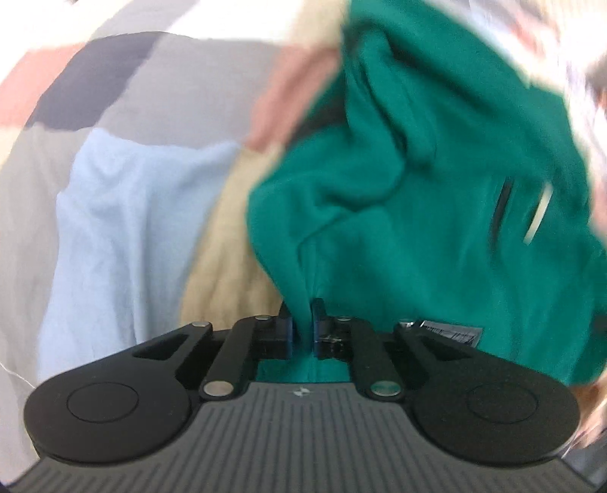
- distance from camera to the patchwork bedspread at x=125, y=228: 7.9 inches
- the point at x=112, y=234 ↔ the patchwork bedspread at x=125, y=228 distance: 0.6 inches
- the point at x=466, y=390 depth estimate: 2.2 inches
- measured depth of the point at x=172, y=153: 9.5 inches
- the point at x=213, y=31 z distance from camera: 12.6 inches
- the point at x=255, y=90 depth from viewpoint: 11.3 inches
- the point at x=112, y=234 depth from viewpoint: 7.9 inches
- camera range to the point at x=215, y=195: 9.1 inches
